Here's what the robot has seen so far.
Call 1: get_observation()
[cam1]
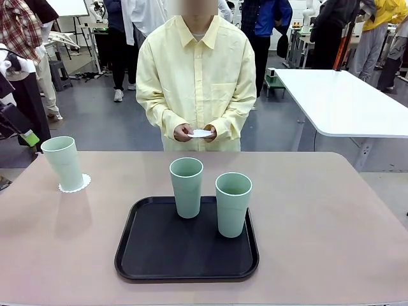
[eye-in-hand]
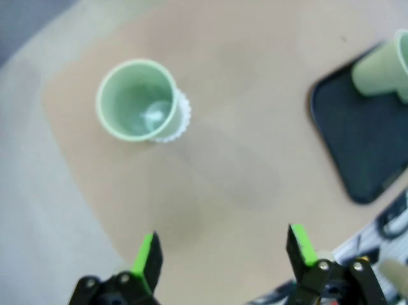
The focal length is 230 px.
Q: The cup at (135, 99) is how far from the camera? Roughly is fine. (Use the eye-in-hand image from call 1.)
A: approximately 32 cm
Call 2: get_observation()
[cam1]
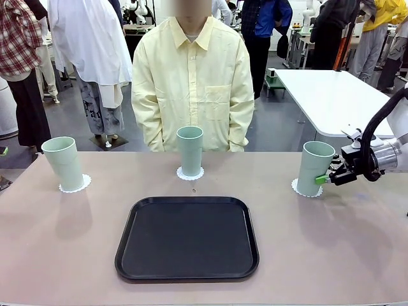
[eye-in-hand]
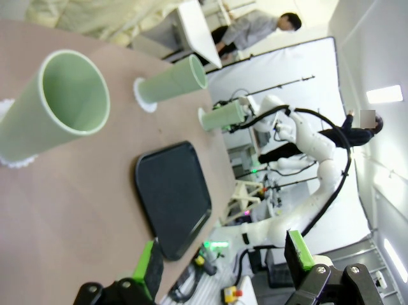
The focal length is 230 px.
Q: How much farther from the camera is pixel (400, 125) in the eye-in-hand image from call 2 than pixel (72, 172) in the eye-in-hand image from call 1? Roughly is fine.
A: 174 cm
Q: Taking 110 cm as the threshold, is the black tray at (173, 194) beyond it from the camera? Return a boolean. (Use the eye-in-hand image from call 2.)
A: false
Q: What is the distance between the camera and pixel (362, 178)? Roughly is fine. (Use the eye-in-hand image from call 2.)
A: approximately 382 cm
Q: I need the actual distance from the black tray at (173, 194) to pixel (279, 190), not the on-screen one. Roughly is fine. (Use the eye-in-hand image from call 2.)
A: approximately 231 cm
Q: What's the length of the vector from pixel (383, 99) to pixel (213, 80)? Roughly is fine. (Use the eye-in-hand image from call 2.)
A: approximately 223 cm
